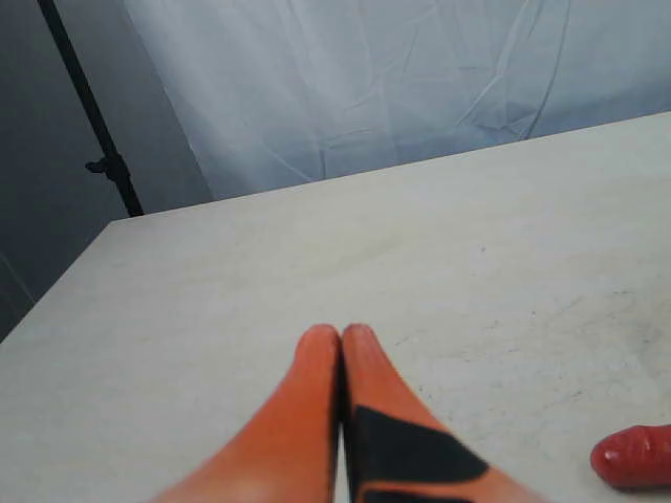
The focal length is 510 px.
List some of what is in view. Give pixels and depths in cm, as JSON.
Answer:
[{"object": "black stand pole", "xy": [89, 110], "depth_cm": 71.0}]

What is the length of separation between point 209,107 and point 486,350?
51.7 centimetres

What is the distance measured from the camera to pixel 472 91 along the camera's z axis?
2.317 feet

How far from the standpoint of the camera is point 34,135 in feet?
3.044

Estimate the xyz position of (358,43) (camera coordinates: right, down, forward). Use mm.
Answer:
(31, -241, 678)

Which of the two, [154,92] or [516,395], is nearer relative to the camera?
[516,395]

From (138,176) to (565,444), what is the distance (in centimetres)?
67.2

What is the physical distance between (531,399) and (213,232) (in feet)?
1.434

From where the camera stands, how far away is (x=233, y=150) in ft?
2.468

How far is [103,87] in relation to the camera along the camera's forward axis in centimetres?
71.0

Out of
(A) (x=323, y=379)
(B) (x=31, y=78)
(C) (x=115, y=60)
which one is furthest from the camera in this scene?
(B) (x=31, y=78)

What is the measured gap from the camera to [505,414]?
32.3 cm

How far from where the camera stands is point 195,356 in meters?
0.442

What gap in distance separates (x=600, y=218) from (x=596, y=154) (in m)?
0.144

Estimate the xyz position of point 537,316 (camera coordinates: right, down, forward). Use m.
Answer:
(0.152, 0.067, 0.389)

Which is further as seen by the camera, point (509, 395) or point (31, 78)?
point (31, 78)

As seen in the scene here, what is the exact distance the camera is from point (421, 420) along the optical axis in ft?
0.256

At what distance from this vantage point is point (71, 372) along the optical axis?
464mm
